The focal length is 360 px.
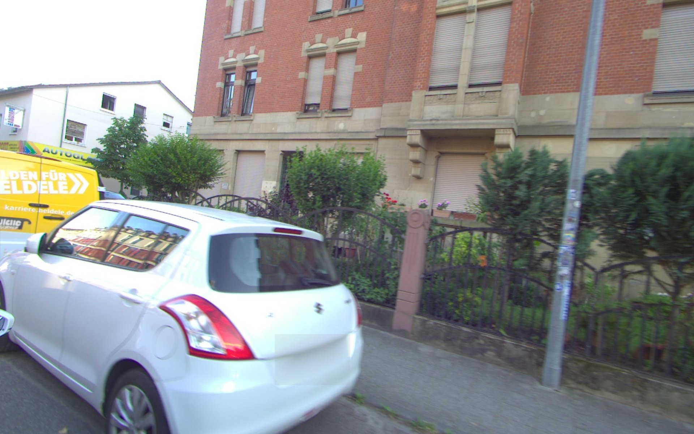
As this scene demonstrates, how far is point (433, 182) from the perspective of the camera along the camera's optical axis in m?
10.8

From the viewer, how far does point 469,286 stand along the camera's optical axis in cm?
494

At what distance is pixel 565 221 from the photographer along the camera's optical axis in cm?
426

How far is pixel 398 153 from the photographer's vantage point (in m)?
11.4

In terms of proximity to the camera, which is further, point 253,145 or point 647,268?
point 253,145

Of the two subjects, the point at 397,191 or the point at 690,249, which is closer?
the point at 690,249

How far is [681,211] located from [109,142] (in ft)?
102

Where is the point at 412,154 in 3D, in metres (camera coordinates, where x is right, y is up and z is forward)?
(1.90, 2.05, 10.52)

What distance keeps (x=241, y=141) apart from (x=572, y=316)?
46.4 feet

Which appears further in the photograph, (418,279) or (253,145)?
(253,145)

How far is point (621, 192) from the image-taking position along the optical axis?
3.90 meters

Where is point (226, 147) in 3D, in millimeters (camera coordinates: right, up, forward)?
(-5463, 3415, 15936)

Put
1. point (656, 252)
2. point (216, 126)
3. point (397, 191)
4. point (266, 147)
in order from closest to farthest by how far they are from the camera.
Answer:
point (656, 252), point (397, 191), point (266, 147), point (216, 126)

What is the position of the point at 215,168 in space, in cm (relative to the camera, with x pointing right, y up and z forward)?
(-304, 129, 815)

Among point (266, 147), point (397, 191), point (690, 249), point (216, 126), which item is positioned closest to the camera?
point (690, 249)

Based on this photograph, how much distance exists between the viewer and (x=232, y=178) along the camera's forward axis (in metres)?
15.7

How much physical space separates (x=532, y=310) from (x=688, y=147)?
406 centimetres

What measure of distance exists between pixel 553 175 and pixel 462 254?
9.55 ft

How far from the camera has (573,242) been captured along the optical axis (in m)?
3.90

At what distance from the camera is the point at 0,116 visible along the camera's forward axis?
29.7m

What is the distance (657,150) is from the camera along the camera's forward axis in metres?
3.81

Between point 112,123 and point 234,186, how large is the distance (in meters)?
22.3

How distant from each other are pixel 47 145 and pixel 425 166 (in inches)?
1188
